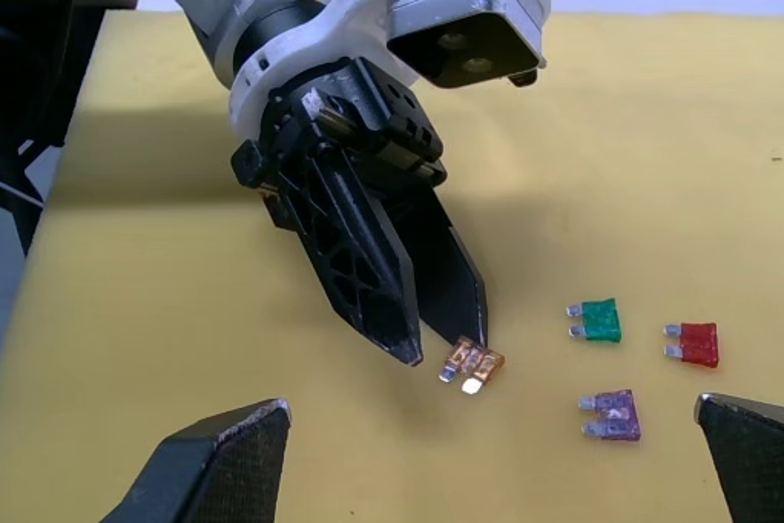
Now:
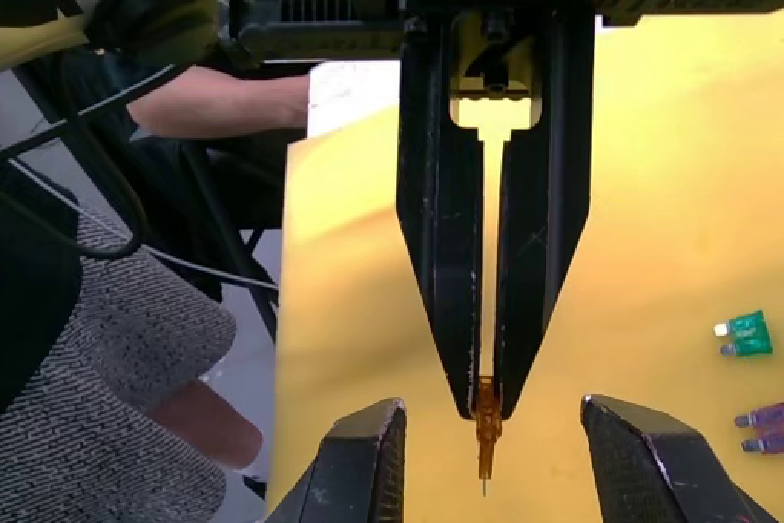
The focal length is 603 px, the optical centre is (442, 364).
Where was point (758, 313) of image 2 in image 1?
[610, 301]
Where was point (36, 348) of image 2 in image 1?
out of view
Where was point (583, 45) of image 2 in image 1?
moved
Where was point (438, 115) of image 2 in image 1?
moved
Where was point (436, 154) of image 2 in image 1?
moved
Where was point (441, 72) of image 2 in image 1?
moved
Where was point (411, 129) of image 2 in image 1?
moved
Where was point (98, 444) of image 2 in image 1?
out of view
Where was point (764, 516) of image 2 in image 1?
on the gripper
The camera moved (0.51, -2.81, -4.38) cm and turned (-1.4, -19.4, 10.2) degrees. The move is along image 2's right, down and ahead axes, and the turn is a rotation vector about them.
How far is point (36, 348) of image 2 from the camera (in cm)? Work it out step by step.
Match in image 1: out of view, so can't triangulate
Depth by eye ~ 50.1 cm
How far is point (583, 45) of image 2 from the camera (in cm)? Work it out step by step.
Match in image 1: it moved, so can't triangulate
Depth by eye ~ 10.6 cm
